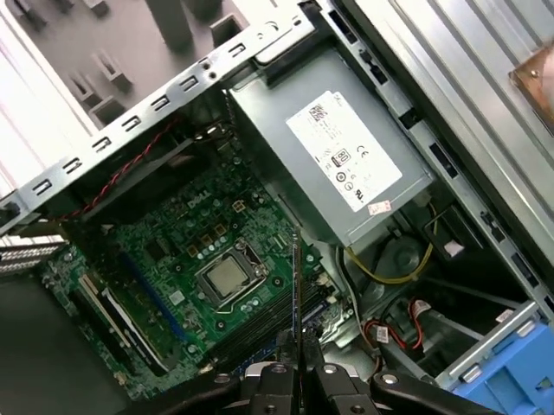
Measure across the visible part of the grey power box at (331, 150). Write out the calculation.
True size: about 11.5 cm
Endpoints: (280, 84), (383, 218)
Size in pixels = sqrt((383 - 280)^2 + (218 - 84)^2) = 169 px
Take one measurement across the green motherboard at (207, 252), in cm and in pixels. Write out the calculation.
True size: about 24.2 cm
Endpoints: (83, 330), (280, 208)
Size in pixels = sqrt((280 - 83)^2 + (330 - 208)^2) = 232 px
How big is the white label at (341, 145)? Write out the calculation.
True size: about 7.7 cm
Endpoints: (310, 104), (378, 194)
Size in pixels = sqrt((378 - 310)^2 + (194 - 104)^2) = 113 px
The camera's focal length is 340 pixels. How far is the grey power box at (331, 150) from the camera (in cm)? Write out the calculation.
Distance from the camera = focal length * true size / size in pixels = 340 * 11.5 / 169 = 23.1 cm
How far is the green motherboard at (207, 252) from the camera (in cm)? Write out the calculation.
Distance from the camera = focal length * true size / size in pixels = 340 * 24.2 / 232 = 35.5 cm
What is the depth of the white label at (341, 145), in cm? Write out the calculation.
Distance from the camera = focal length * true size / size in pixels = 340 * 7.7 / 113 = 23.2 cm
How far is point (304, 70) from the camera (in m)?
0.234
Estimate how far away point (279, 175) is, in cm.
27.9
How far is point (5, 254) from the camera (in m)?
0.271
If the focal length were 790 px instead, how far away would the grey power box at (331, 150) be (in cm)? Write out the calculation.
Distance from the camera = focal length * true size / size in pixels = 790 * 11.5 / 169 = 53.8 cm
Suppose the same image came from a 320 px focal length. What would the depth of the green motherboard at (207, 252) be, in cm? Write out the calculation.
Distance from the camera = focal length * true size / size in pixels = 320 * 24.2 / 232 = 33.4 cm
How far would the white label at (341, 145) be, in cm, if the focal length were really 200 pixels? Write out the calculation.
Distance from the camera = focal length * true size / size in pixels = 200 * 7.7 / 113 = 13.6 cm
